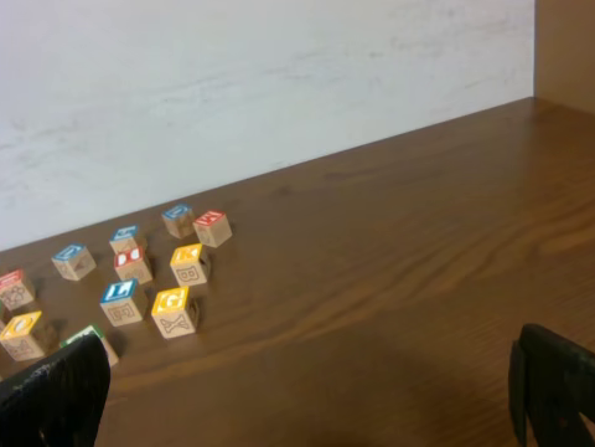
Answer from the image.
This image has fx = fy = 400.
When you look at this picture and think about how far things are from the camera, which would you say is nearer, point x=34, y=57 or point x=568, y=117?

Point x=34, y=57.

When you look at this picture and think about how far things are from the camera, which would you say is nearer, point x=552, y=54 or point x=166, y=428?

Point x=166, y=428.

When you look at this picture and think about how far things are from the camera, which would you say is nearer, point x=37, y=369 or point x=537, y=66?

Point x=37, y=369.

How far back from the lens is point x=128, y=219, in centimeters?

59.0 cm.

